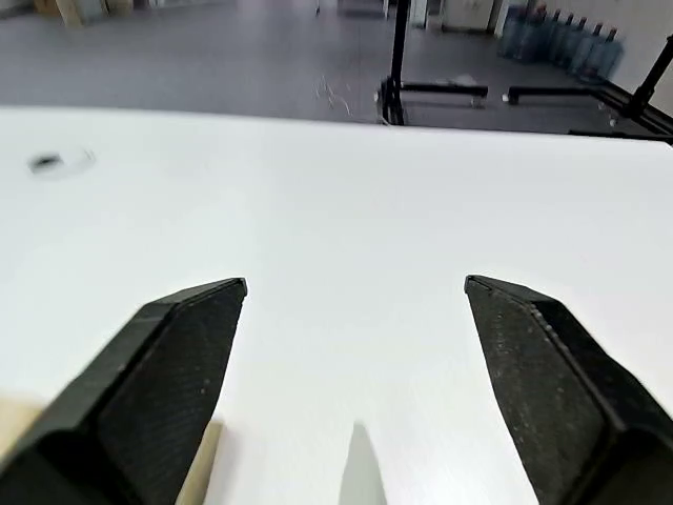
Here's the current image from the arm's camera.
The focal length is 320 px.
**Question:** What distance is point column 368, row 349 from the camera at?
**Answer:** about 194 mm

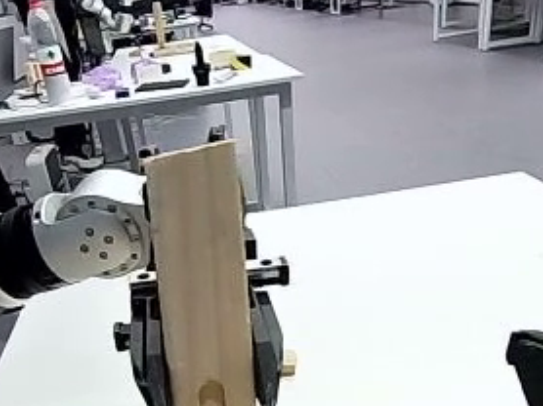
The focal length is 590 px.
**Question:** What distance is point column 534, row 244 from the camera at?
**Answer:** about 646 mm

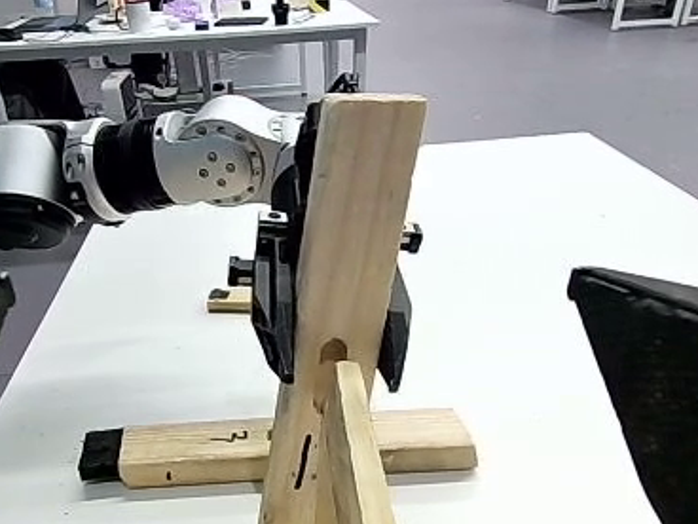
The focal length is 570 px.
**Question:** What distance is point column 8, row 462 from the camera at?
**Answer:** about 360 mm

